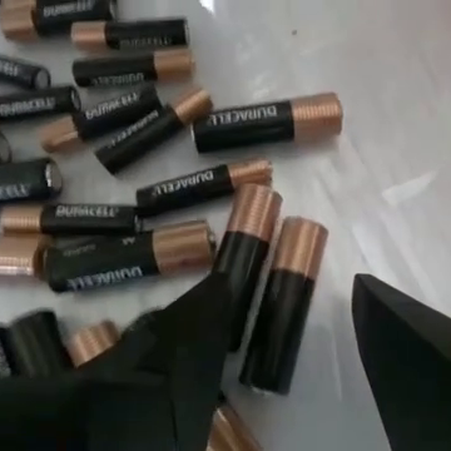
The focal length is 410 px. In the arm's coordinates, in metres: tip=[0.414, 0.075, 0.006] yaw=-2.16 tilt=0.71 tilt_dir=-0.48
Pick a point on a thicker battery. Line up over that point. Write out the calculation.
Thicker battery: at (282, 307)
Where the gripper would land: (294, 293)
Gap right in the image ≈ -0.002 m
Gap up in the image ≈ -0.004 m
Image right, in the arm's axes = (cos(yaw), sin(yaw)) = (cos(-2.16), sin(-2.16)) = (-0.556, -0.831)
Image up, in the arm's axes = (-sin(yaw), cos(yaw)) = (0.831, -0.556)
Move = gap right · image right + gap up · image up = -0.002 · (-0.556, -0.831) + (-0.004) · (0.831, -0.556) = (-0.002, 0.004) m
Goal = tip + move = (0.414, 0.075) + (-0.002, 0.004) = (0.412, 0.079) m
Length of the move = √((-0.002)² + 0.004²) = 0.004 m
Lined up to begin with (within 0.02 m)? 0.004 < 0.02, so yes
